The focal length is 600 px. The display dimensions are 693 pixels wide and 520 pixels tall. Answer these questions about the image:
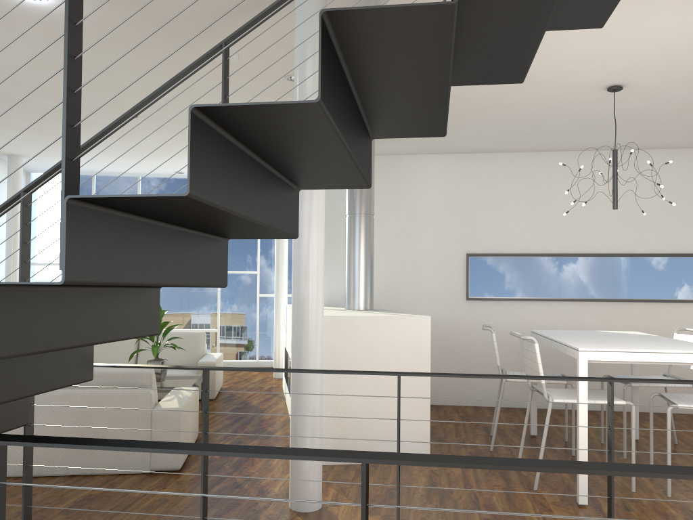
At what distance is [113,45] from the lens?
3.49 meters

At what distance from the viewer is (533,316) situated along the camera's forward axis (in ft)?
16.9

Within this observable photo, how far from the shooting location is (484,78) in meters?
1.89

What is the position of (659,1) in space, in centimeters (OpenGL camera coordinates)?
(130, 114, -249)

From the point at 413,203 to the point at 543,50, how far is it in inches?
94.1

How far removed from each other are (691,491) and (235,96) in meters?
3.76

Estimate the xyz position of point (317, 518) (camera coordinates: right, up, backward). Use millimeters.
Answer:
(-127, -1051, -2593)

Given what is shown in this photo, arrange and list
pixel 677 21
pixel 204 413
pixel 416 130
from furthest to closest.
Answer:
1. pixel 677 21
2. pixel 204 413
3. pixel 416 130

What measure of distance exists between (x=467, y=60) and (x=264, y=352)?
639cm

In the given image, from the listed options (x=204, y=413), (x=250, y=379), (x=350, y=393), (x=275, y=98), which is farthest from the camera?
(x=250, y=379)

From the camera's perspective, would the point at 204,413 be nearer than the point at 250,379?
Yes

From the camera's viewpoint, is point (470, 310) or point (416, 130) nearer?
point (416, 130)

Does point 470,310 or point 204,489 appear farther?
point 470,310

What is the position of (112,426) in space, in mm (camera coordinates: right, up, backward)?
(-1240, -801, -3182)

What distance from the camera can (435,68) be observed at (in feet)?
4.46

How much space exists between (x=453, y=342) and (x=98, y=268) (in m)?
4.27

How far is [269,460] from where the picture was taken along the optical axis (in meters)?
3.49

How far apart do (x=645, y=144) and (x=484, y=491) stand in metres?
3.36

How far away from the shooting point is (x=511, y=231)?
5185 millimetres

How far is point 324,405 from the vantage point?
3.40 m

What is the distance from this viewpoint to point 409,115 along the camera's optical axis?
1.73 meters

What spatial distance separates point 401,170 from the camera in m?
5.33

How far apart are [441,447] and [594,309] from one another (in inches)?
83.5
